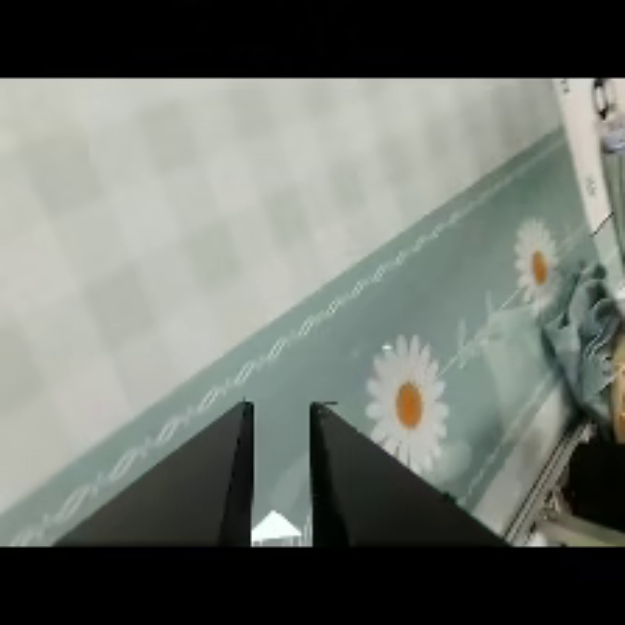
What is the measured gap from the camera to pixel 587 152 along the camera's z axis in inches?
36.83

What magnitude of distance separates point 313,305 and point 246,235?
3.17 inches

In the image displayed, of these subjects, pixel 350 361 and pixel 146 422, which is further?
pixel 350 361

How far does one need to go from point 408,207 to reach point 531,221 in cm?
25.6

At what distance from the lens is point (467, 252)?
676 millimetres

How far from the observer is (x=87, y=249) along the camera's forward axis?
0.37 meters

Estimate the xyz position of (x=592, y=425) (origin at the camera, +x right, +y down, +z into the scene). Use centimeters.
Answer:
(37.0, 12.5, 82.0)

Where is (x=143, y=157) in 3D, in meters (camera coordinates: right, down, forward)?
(-0.088, -0.099, 0.402)

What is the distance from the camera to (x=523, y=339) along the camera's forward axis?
748 millimetres

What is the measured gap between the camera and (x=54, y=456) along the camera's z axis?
35.0 cm

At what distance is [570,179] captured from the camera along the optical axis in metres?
0.89

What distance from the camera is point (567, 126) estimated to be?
891mm

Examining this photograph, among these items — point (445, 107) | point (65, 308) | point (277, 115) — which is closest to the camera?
point (65, 308)

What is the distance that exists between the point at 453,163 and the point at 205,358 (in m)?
0.37

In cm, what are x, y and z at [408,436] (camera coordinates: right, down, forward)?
(10.1, 9.8, 57.6)

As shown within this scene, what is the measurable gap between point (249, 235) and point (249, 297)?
0.140 ft

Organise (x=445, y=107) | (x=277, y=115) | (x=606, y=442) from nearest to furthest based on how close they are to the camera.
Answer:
(x=277, y=115)
(x=445, y=107)
(x=606, y=442)

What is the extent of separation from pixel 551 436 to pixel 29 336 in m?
0.62

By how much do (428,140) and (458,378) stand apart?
228mm

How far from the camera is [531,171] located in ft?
2.62

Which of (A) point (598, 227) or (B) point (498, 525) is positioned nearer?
(B) point (498, 525)

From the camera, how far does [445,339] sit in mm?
631

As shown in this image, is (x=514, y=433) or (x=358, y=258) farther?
(x=514, y=433)
